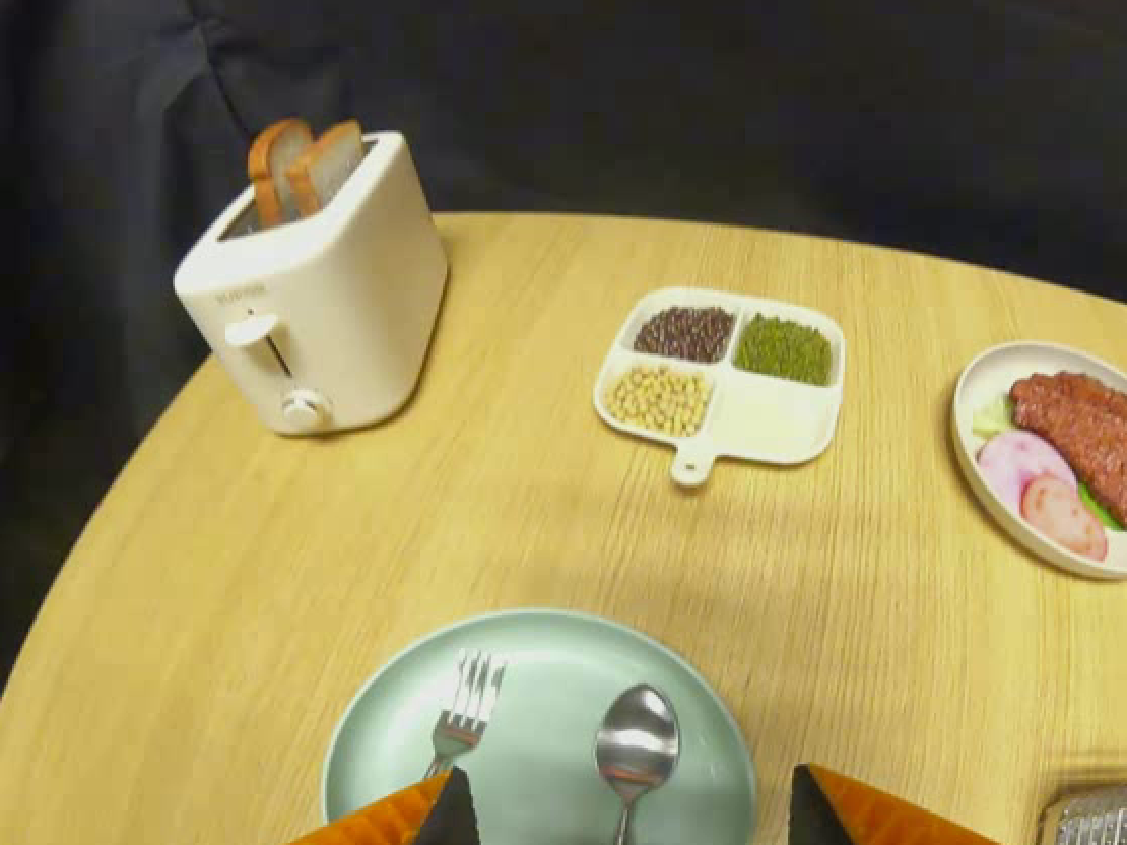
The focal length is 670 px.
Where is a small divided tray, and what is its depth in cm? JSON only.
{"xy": [772, 417], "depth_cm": 44.1}
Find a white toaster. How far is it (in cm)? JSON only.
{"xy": [313, 295], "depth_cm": 35.4}
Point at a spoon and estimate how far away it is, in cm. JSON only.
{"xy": [638, 732], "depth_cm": 32.3}
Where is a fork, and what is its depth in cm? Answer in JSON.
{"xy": [476, 671], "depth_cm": 34.6}
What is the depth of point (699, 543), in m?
0.401
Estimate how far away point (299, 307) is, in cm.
35.7
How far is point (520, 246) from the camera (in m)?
0.627
